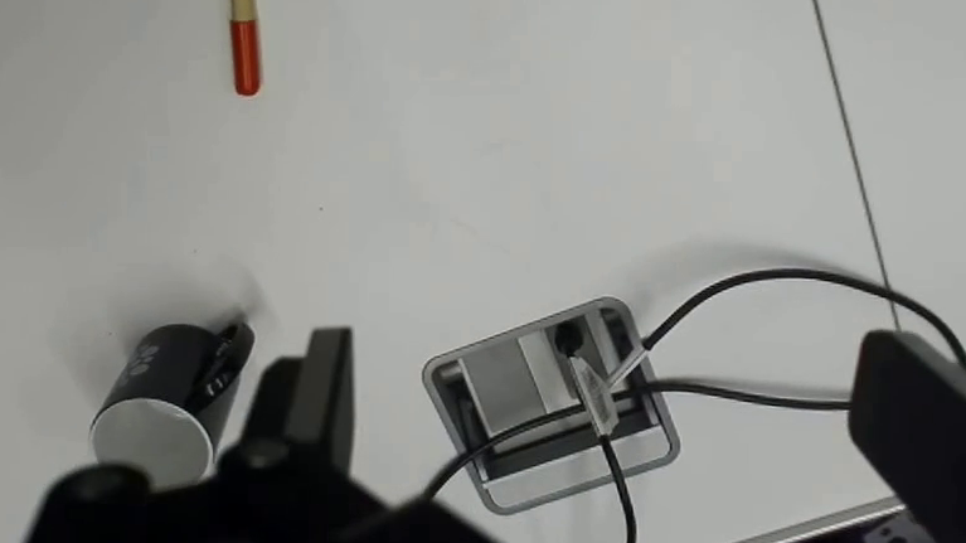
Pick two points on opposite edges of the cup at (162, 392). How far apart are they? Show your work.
Actual size ≈ 7.8 cm
Edges: (118, 378), (227, 414)
Size in pixels = sqrt((227 - 118)^2 + (414 - 378)^2) = 115 px
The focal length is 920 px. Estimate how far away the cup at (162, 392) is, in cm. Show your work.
Depth = focal length * actual size / size in pixels = 920 * 7.8 / 115 = 62.4 cm
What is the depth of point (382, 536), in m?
0.093
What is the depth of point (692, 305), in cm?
66.9
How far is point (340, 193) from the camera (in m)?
0.644
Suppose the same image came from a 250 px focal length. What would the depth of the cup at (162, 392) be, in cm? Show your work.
Depth = focal length * actual size / size in pixels = 250 * 7.8 / 115 = 17.0 cm
